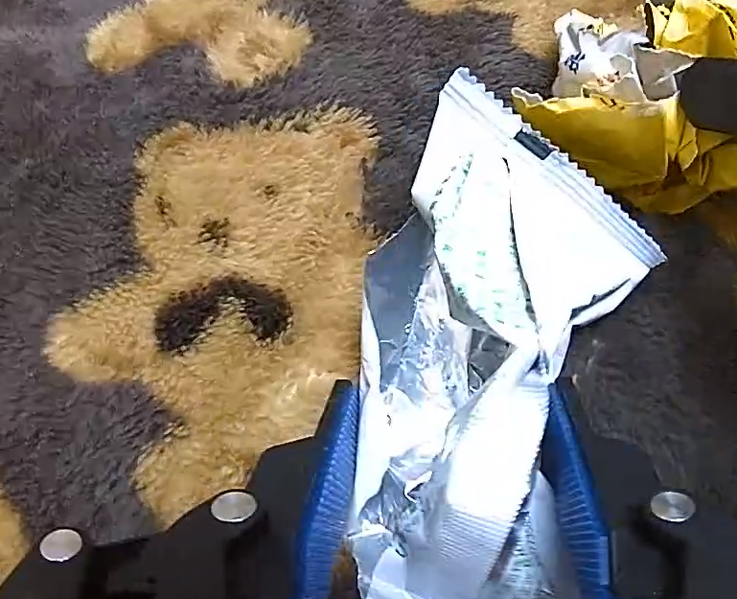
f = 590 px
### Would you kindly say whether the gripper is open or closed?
Partly open, around a wrapper

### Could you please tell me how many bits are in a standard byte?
Eight bits

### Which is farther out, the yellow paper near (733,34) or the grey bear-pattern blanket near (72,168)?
the grey bear-pattern blanket

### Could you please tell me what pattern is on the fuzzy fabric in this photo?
The fuzzy fabric has tan teddy bears on a dark grey background.

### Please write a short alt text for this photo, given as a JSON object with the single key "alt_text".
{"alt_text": "A gripper with blue pads holds a crumpled white and silver wrapper above a fuzzy bear-patterned fabric, with crumpled yellow paper nearby."}

